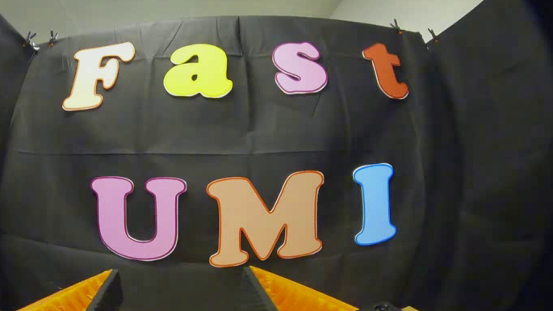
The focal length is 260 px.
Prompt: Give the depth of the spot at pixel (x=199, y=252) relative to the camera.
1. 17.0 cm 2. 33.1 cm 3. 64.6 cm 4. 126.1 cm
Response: 3

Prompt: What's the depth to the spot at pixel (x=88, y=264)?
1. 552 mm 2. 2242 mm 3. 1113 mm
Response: 1

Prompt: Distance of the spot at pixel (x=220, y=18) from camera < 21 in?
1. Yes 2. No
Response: 2

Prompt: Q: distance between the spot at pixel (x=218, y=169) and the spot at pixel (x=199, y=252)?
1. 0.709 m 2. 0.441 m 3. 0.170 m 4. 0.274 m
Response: 4

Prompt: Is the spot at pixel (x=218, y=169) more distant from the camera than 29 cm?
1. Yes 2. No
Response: 1

